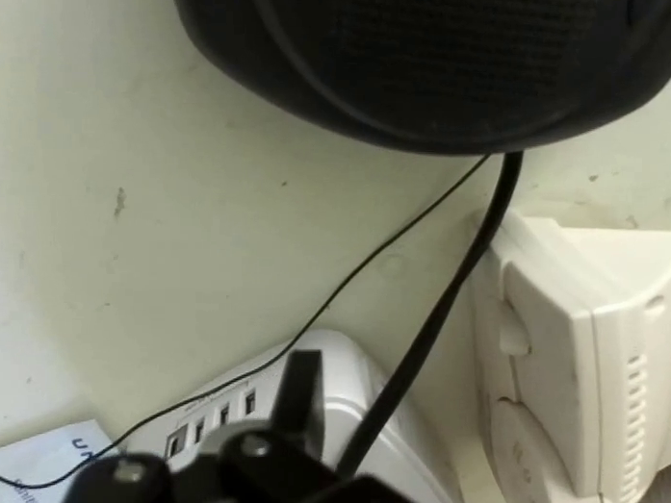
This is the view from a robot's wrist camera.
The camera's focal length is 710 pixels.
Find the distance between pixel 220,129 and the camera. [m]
I'd estimate 0.210 metres.

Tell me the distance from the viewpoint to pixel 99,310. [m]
It's 0.236 metres away.

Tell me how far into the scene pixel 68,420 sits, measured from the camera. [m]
Maybe 0.256 metres.

